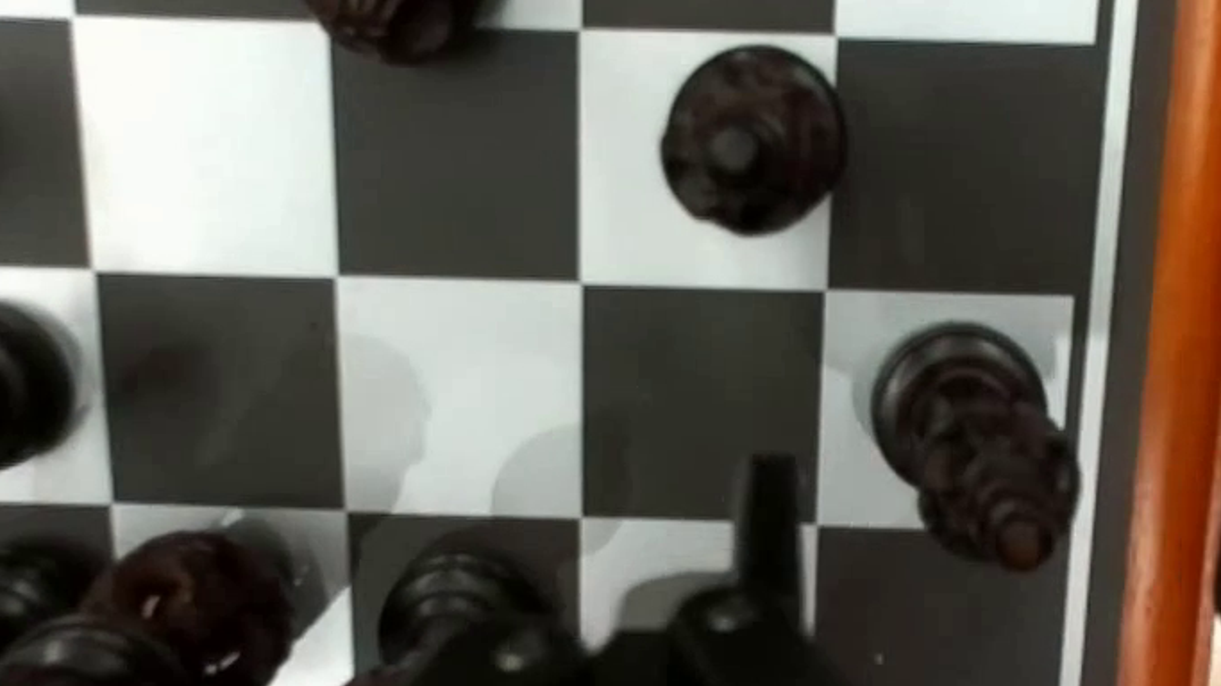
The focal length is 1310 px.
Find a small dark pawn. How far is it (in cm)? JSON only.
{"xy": [753, 140], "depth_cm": 14.2}
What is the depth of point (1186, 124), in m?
0.207
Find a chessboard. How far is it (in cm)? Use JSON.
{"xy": [403, 309], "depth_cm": 21.3}
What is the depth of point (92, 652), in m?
0.172
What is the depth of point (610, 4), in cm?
20.2
